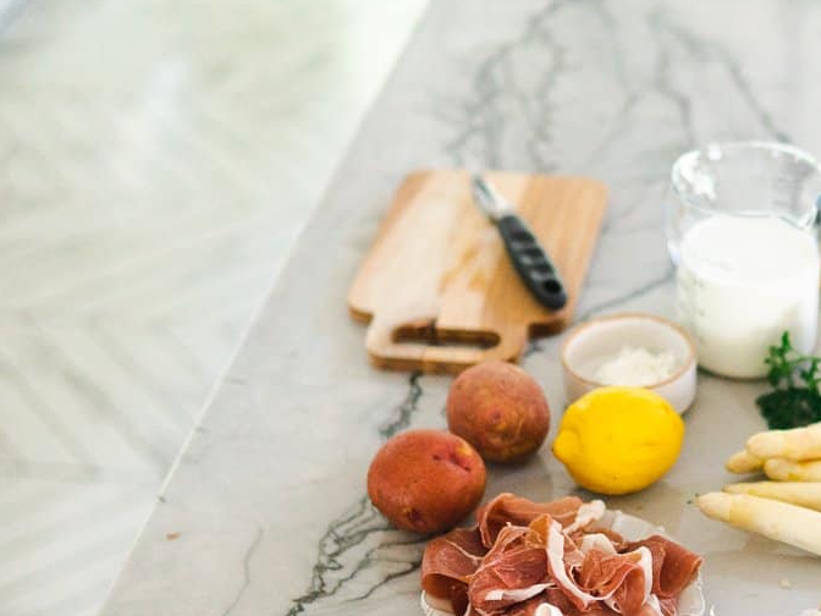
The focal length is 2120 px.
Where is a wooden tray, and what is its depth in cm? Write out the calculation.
Pixel: (469, 270)
Edge pixels: (367, 331), (607, 191)
Span in pixels = √((607 - 367)² + (331 - 191)²) = 278 px
Physical span ≈ 18.8 cm
Depth = focal length × physical span / span in pixels = 2120 × 18.8 / 278 = 143.4 cm
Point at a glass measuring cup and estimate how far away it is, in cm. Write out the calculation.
Pixel: (744, 251)
Edge pixels: (742, 377), (748, 142)
Span in pixels = √((748 - 742)² + (377 - 142)²) = 235 px
Physical span ≈ 15.0 cm
Depth = focal length × physical span / span in pixels = 2120 × 15.0 / 235 = 135.3 cm
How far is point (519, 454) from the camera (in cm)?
126.6
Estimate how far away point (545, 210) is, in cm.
150.3
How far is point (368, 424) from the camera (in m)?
1.32
